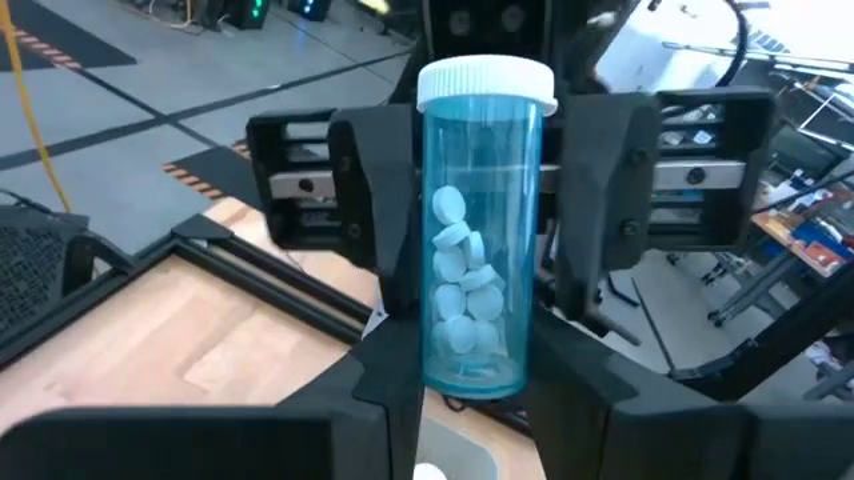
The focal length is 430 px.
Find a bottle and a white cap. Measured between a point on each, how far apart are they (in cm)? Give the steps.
Bottle: pixel (487, 100), depth ≈ 8.5 cm
White cap: pixel (473, 74), depth ≈ 8.5 cm
Gap across the image ≈ 0.6 cm
Depth gap = 8.5 - 8.5 = 0.0 cm
Total distance = √(gap across the image² + depth gap²) = √(0.6² + 0.0²) = 0.6 cm
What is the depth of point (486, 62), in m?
0.085
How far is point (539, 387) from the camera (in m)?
0.085
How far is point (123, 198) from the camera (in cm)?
178.7
